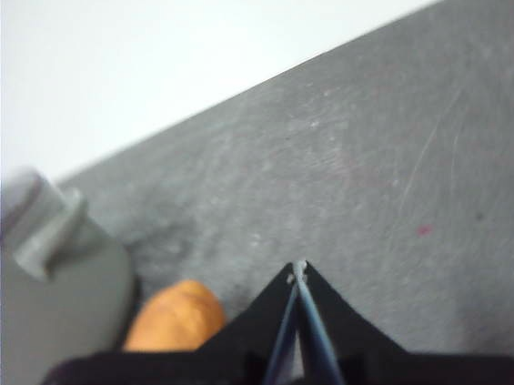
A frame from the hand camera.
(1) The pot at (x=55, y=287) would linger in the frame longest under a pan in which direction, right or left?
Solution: left
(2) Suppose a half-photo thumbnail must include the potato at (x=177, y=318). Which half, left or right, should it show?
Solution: left
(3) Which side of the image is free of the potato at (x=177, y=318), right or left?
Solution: right
